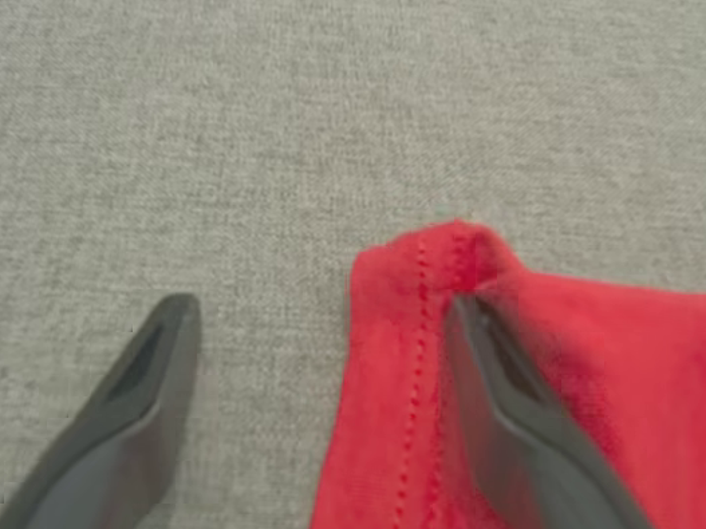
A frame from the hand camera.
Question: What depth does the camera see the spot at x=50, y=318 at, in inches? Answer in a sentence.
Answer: The estimated depth of the spot at x=50, y=318 from the camera is 4.2 in.

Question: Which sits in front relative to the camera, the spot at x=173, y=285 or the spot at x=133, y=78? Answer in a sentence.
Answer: Between the spot at x=133, y=78 and the spot at x=173, y=285, the nearer to the camera turns out to be the spot at x=173, y=285.

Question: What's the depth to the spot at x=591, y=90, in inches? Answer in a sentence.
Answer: The depth of the spot at x=591, y=90 is 6.3 in.

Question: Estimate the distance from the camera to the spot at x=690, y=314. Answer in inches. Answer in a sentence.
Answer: The range from the camera to the spot at x=690, y=314 is 4.8 in.

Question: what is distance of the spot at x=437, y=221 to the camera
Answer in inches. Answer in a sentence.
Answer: The spot at x=437, y=221 is at a depth of 5.1 in.

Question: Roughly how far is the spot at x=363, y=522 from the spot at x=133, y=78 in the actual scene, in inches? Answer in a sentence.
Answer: The actual distance between the spot at x=363, y=522 and the spot at x=133, y=78 is close to 4.1 in.

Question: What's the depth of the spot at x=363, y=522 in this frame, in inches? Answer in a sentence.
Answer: Along the camera's viewing axis, the spot at x=363, y=522 is 3.7 in out.

